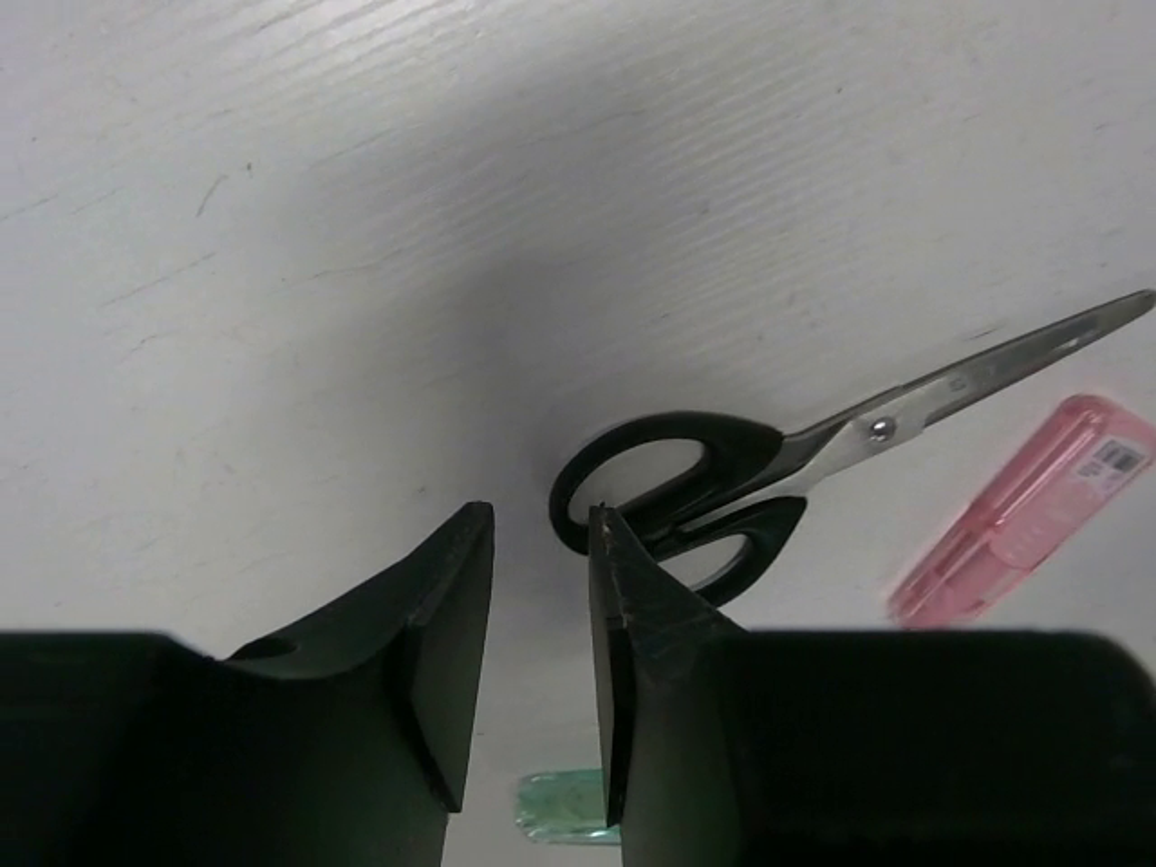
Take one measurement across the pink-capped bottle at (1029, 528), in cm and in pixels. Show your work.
Physical size ≈ 2.5 cm
Opposite edges: (987, 486), (1052, 551)
Size in pixels = √((1052 − 987)² + (551 − 486)²) = 92 px
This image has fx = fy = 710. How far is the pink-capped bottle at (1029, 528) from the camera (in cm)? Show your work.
Depth = focal length × physical size / size in pixels = 710 × 2.5 / 92 = 19.3 cm
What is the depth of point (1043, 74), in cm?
14.5
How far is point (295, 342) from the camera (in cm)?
16.2
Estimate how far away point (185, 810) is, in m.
0.040
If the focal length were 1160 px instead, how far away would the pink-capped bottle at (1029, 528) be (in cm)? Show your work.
Depth = focal length × physical size / size in pixels = 1160 × 2.5 / 92 = 31.5 cm
